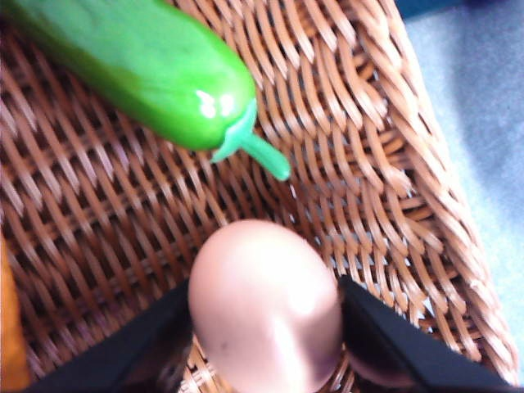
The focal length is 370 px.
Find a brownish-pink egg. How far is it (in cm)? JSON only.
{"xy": [267, 307], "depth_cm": 8.9}
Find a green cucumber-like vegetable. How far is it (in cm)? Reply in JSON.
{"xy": [138, 65], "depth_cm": 9.2}
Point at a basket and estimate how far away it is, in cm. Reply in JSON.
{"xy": [368, 164], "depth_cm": 11.2}
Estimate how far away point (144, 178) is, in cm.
12.2
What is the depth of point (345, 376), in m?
0.146
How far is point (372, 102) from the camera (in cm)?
10.4
